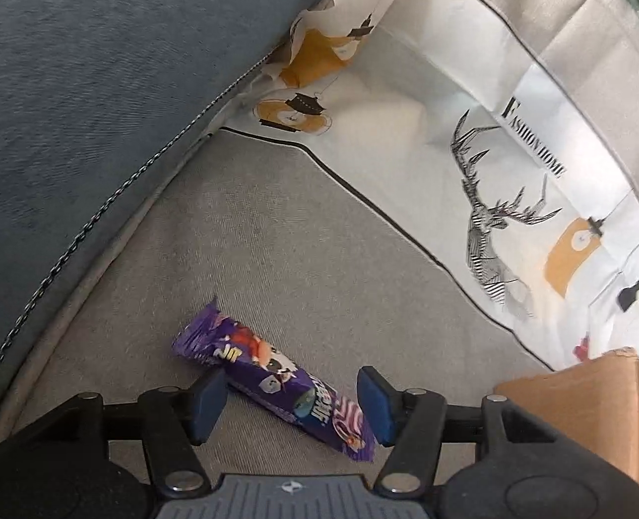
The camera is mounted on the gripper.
Of the purple snack bar seen at [276, 380] and the blue armrest seen at [33, 127], the more distant from the viewpoint is the purple snack bar.
The point at [303, 169] lies at roughly 260 millimetres from the camera.
Comparing how far the point at [575, 310] and the point at [363, 166] are from the camera, the nearer is the point at [363, 166].
The point at [435, 423] sits 80 millimetres from the camera.
The point at [84, 24] sits 68 millimetres from the camera.
Comparing how far the point at [382, 303] and the point at [150, 124] are from the camera, the nearer is the point at [150, 124].
The distance separating the purple snack bar seen at [276, 380] and the blue armrest seen at [33, 127] is roughly 143 millimetres.
In the real scene, the point at [382, 303] and the point at [150, 124] are separated by 181 millimetres, point to point.
